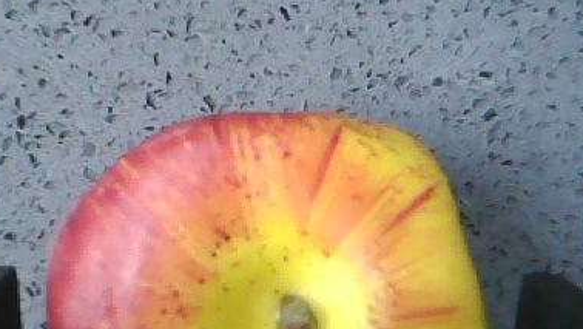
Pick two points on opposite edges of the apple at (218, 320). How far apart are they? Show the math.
Real size ≈ 5.9 cm
Endpoints: (48, 320), (485, 320)
Size in the image = 485 − 48 = 437 px
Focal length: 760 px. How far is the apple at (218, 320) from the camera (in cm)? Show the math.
Distance = focal length × real size ÷ size in the image = 760 × 5.9 ÷ 437 = 10.3 cm
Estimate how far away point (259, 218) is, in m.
0.10
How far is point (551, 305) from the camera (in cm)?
10.4
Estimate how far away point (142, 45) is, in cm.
16.6
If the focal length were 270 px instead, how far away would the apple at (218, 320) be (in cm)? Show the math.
Distance = focal length × real size ÷ size in the image = 270 × 5.9 ÷ 437 = 3.6 cm
